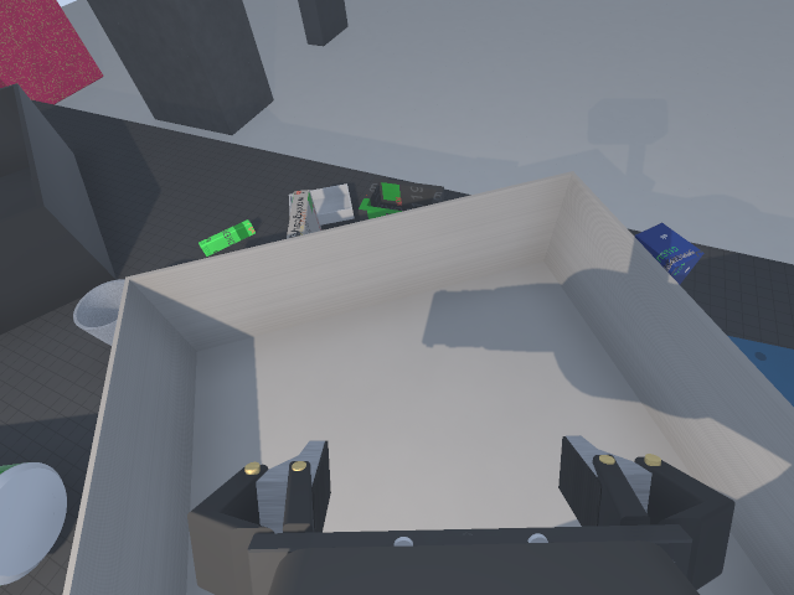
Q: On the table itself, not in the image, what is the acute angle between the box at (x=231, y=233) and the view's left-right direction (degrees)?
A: ~35 degrees
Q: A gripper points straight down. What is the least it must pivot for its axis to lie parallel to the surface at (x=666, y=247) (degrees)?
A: ~89 degrees
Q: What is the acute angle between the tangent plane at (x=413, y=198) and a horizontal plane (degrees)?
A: ~90 degrees
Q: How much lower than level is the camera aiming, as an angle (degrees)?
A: ~52 degrees
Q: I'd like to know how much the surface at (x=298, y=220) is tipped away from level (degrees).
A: ~1 degree
